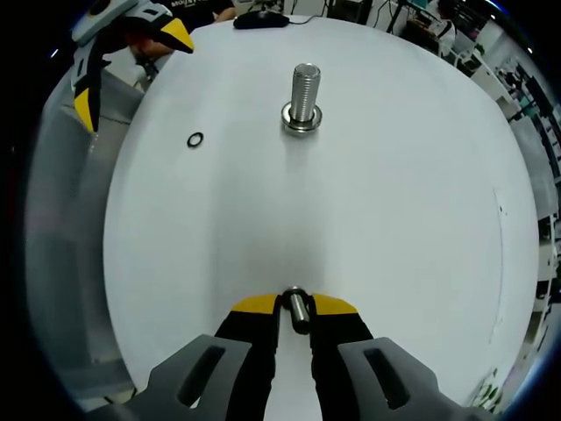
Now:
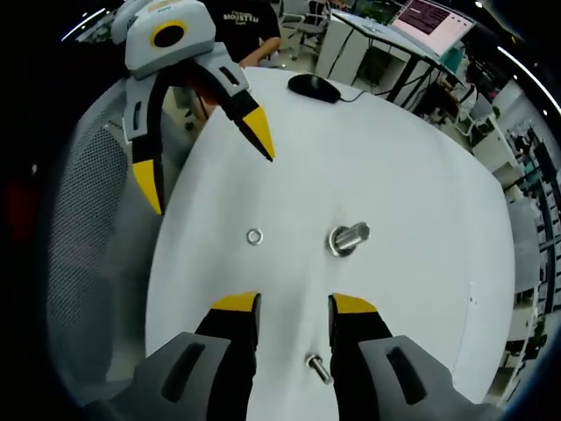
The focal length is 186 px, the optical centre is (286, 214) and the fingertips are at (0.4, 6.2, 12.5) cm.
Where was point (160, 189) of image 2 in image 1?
[95, 111]
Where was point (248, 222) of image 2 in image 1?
[191, 129]
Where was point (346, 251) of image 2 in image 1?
[308, 125]
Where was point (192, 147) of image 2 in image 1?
[143, 96]
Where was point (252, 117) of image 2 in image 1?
[169, 26]
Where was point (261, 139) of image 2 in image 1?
[180, 38]
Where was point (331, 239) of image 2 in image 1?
[286, 116]
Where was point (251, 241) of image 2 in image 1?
[193, 144]
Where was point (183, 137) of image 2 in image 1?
[136, 92]
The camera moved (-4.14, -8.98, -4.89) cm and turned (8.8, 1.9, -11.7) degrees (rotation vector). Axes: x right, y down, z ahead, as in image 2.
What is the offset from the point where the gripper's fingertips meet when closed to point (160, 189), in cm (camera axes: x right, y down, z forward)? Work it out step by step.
Match in image 1: (95, 111)
Lens distortion: too large to triangulate
Depth by eye ≈ 13.2 cm
Right of the camera ≈ -10.8 cm
Down from the camera ≈ -2.2 cm
From the fingertips = (right, down, depth) − fingertips = (-10.8, -2.2, 13.2) − (0.4, 6.2, 12.5) = (-11.2, -8.4, 0.7) cm
If I closed now, would that point be between the fingertips? no
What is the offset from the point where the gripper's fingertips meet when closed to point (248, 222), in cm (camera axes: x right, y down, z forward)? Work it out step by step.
Match in image 1: (191, 129)
Lens distortion: too large to triangulate
Depth by eye ≈ 22.0 cm
Right of the camera = (x − centre x) × depth ÷ focal length = (248 − 286) × 22.0 ÷ 186 = -4.5 cm
Down from the camera = (y − centre y) × depth ÷ focal length = (222 − 214) × 22.0 ÷ 186 = 0.9 cm
From the fingertips = (right, down, depth) − fingertips = (-4.5, 0.9, 22.0) − (0.4, 6.2, 12.5) = (-4.9, -5.3, 9.5) cm
If I closed now, would that point be between the fingertips? no
